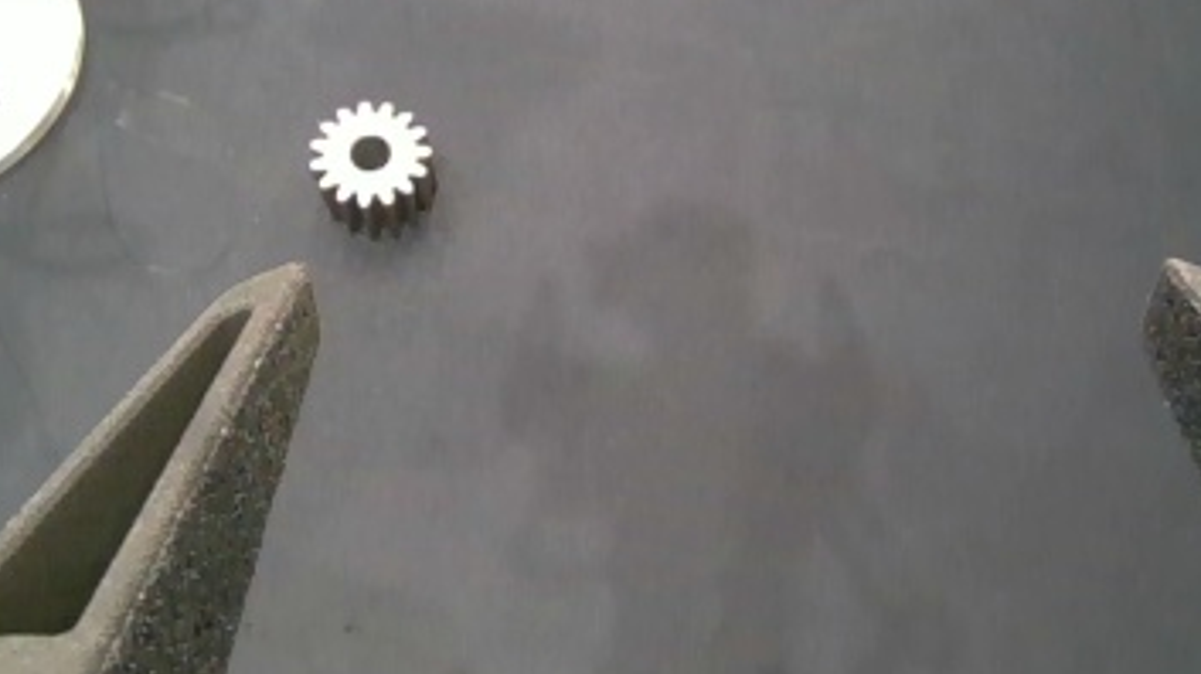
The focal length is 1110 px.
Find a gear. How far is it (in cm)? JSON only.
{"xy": [369, 148], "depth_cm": 39.8}
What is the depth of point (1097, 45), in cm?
45.7
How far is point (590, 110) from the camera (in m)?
0.431
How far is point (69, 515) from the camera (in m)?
0.088
